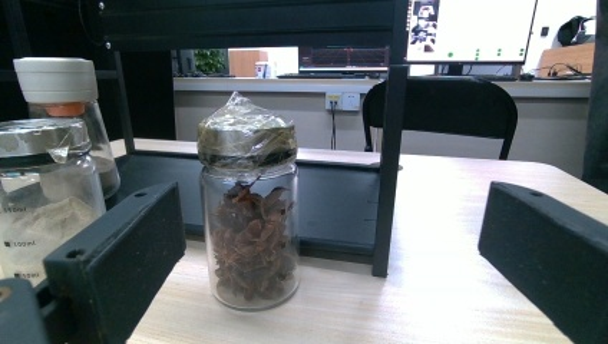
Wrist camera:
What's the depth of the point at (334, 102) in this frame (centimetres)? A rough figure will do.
roughly 178 centimetres
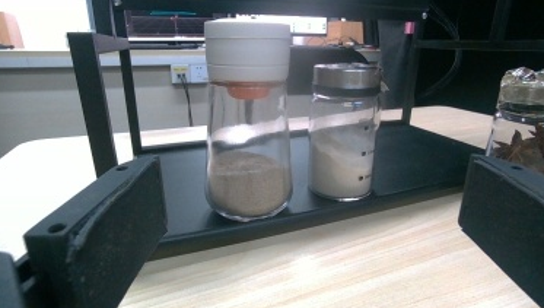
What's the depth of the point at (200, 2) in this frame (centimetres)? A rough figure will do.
roughly 35 centimetres
